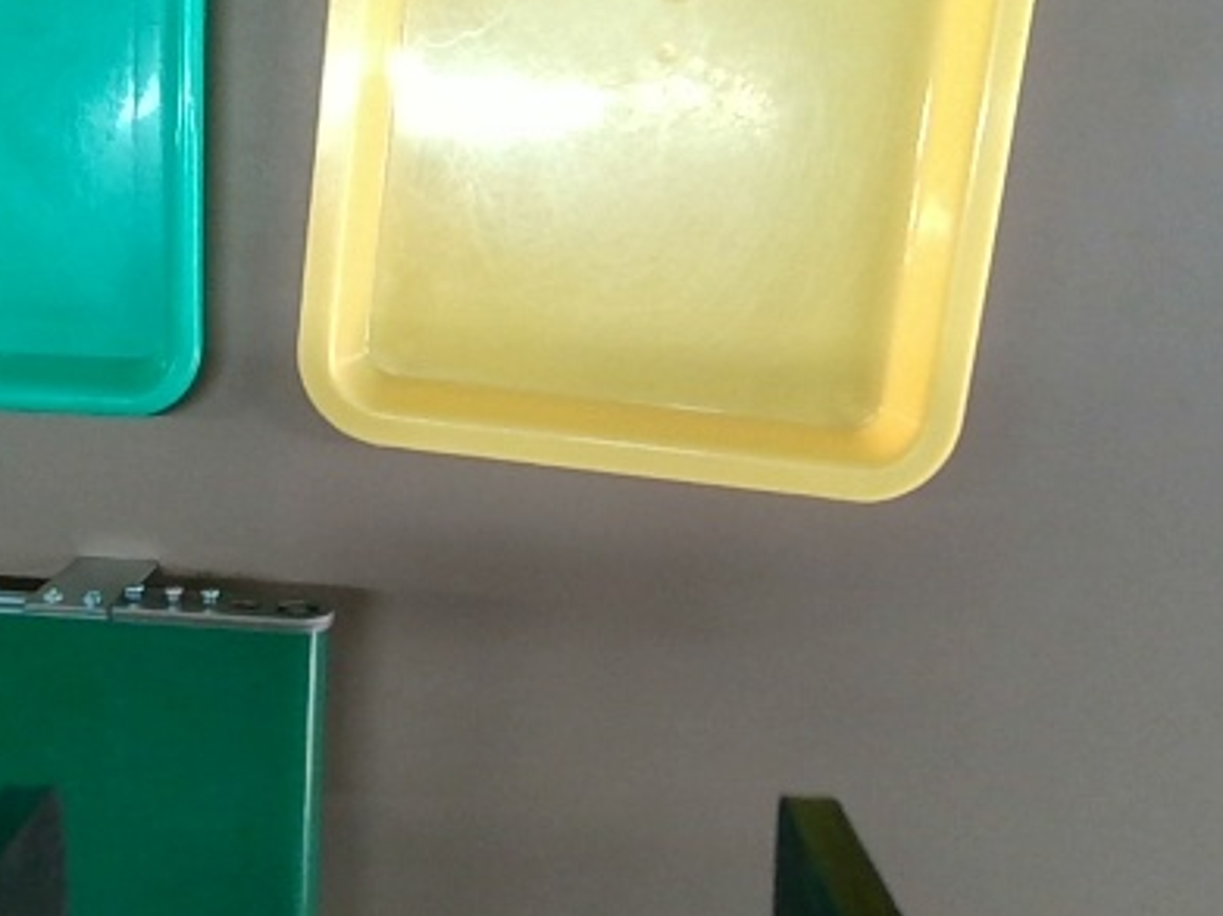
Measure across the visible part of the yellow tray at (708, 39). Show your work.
Real size ≈ 26.2 cm
Opposite edges: (333, 2), (1018, 71)
Apparent size = sqrt((1018 - 333)^2 + (71 - 2)^2) = 688 px
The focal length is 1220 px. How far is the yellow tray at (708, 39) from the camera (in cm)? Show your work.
Depth = focal length * real size / apparent size = 1220 * 26.2 / 688 = 46.5 cm
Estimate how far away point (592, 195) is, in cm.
49.4
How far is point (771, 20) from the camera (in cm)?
48.2
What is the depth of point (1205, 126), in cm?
48.7
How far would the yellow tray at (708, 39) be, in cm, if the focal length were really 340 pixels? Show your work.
Depth = focal length * real size / apparent size = 340 * 26.2 / 688 = 12.9 cm
